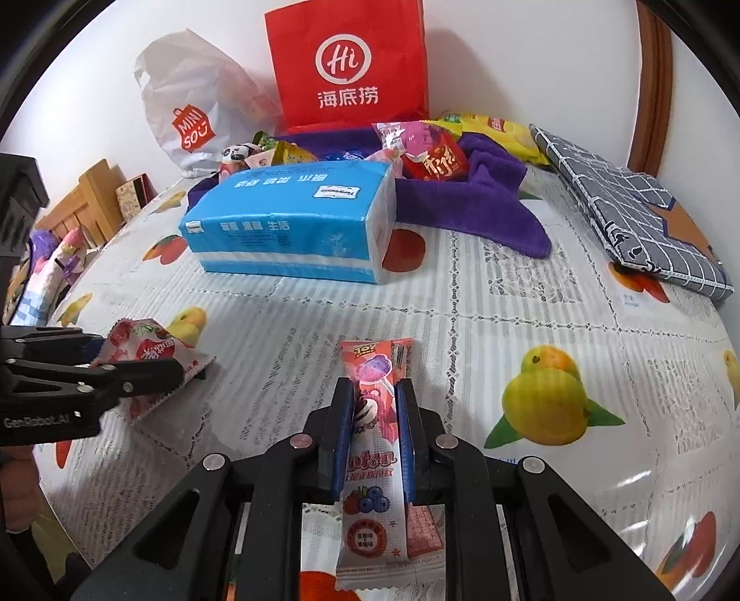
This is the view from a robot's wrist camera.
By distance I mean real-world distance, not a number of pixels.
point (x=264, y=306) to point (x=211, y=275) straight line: 7.5cm
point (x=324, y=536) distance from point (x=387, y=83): 46.3cm
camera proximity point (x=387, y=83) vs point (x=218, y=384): point (x=218, y=384)
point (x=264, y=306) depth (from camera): 18.5cm
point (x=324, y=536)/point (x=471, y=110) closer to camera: point (x=324, y=536)
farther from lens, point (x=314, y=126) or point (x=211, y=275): point (x=314, y=126)
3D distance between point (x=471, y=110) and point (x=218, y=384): 54.7cm
